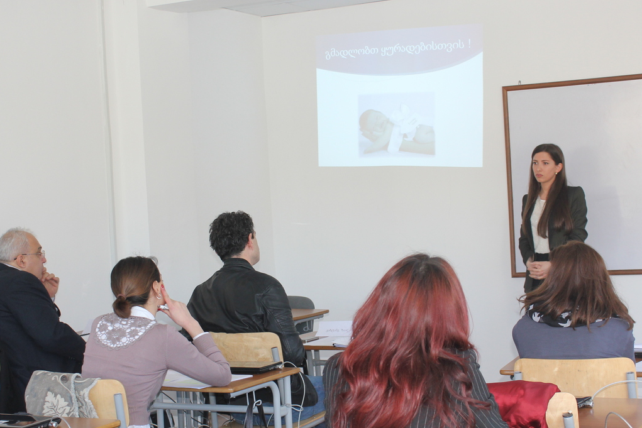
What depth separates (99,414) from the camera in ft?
8.45

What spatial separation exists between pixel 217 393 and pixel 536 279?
8.21 ft

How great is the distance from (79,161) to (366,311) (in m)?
3.52

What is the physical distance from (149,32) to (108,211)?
1178 millimetres

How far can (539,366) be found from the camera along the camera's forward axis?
8.40ft

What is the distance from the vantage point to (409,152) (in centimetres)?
581

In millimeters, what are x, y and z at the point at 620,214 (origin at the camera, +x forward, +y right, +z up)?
(5297, 2017, -5)

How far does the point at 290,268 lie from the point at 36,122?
2.53 meters

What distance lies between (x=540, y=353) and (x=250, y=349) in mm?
1285

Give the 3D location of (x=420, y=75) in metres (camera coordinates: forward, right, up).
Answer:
(5.70, 0.72, 1.00)

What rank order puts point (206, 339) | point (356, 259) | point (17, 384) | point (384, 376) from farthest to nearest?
1. point (356, 259)
2. point (17, 384)
3. point (206, 339)
4. point (384, 376)

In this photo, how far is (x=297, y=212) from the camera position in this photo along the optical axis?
6.31 metres

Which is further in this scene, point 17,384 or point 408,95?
point 408,95

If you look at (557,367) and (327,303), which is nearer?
(557,367)

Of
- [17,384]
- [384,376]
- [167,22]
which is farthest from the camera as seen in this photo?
[167,22]

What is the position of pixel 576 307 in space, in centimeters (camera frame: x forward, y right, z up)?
(279, 91, -33)

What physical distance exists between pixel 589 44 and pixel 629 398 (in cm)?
356

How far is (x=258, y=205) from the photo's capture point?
6206 mm

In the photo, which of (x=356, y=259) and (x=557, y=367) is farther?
(x=356, y=259)

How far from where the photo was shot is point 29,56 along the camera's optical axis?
175 inches

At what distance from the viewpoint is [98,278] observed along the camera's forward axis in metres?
4.82

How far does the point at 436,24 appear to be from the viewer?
5.76 meters

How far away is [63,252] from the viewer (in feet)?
15.0
